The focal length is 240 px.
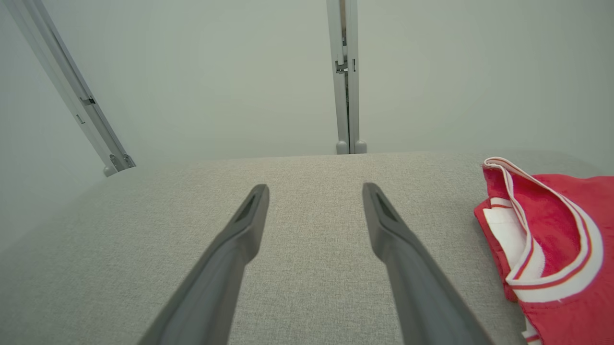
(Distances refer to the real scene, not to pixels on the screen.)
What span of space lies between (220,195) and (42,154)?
78.8 centimetres

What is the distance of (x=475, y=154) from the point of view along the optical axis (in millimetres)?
440

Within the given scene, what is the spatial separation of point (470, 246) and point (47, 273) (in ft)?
1.882

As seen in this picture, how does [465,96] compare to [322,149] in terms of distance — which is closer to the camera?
[465,96]

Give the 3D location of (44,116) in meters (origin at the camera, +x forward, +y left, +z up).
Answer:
(0.741, 0.870, 0.183)

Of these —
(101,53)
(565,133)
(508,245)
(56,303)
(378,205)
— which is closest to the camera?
(378,205)

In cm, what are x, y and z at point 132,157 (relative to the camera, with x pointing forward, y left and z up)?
(108.5, 80.8, 6.4)

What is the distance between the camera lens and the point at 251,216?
0.089 meters

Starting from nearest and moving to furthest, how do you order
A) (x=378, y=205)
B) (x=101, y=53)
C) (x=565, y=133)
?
(x=378, y=205) → (x=565, y=133) → (x=101, y=53)

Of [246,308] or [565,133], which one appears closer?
[246,308]

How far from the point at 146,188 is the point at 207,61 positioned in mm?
497

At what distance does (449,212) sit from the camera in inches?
12.10

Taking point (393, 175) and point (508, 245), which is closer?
point (508, 245)

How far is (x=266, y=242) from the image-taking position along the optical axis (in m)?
0.308

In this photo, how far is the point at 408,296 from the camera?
63 mm

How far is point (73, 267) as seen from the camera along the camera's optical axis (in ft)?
1.076

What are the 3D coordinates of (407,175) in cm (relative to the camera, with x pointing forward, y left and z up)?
(39.5, -17.1, -0.6)

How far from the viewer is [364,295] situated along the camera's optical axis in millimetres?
235

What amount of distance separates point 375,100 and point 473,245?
1.884 feet

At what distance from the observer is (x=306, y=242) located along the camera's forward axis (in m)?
0.299

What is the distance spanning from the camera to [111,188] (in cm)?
52.5

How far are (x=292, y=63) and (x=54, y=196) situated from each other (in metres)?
0.915

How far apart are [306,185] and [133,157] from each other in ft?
3.460
